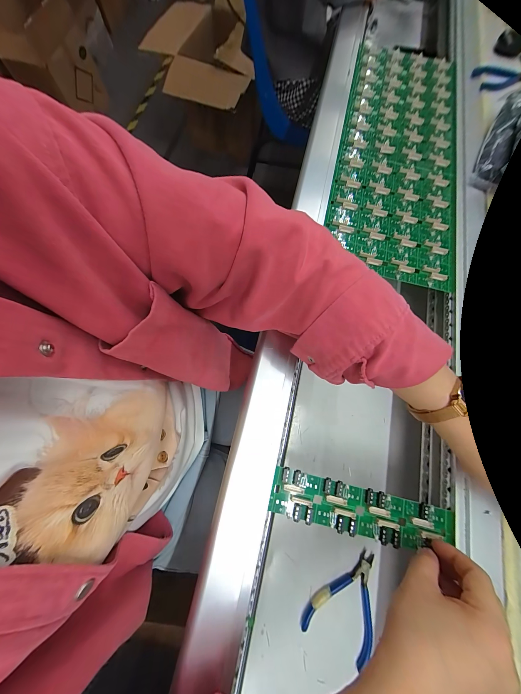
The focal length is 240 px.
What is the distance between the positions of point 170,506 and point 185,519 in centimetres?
3.2

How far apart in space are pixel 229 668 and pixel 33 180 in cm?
36.5

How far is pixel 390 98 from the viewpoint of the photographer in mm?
417

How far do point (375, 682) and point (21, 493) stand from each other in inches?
9.90

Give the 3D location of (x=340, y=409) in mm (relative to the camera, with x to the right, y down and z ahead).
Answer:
(123, 96, 371)

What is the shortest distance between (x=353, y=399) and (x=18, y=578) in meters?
0.371

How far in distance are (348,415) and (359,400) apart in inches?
1.14

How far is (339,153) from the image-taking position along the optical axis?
375 mm

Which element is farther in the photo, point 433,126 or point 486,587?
point 433,126

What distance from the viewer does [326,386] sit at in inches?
14.65

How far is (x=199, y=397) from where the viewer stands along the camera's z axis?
1.216 feet

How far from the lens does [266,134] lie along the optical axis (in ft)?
2.974

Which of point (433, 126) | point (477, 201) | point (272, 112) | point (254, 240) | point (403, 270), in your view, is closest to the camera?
point (254, 240)

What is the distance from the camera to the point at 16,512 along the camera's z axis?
0.494 ft

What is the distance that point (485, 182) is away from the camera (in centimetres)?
34.9

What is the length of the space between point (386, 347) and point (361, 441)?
0.240 m

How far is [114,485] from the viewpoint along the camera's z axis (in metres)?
0.199

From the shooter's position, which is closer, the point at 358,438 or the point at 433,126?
the point at 358,438

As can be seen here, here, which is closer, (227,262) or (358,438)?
(227,262)

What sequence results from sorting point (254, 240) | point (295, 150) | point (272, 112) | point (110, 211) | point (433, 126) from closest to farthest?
point (110, 211)
point (254, 240)
point (433, 126)
point (272, 112)
point (295, 150)

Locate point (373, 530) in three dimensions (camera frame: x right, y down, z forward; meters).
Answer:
(0.111, 0.180, 0.235)

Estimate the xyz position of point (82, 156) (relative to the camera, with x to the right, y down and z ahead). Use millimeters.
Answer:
(-86, -92, 117)

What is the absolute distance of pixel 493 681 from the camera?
0.145m
